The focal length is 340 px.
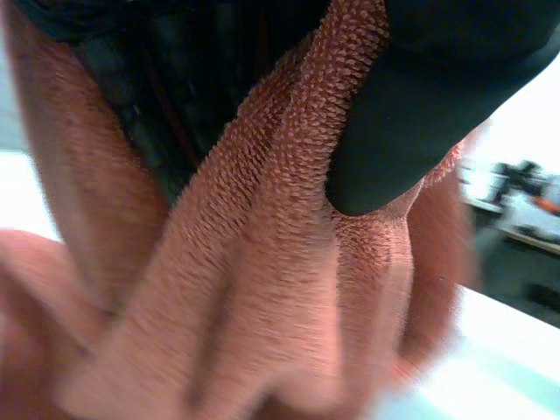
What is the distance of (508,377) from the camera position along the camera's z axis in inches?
13.31

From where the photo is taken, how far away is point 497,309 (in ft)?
1.60

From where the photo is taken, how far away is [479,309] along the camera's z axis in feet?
1.56

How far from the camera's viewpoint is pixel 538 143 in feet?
5.72

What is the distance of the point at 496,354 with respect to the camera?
0.36 metres
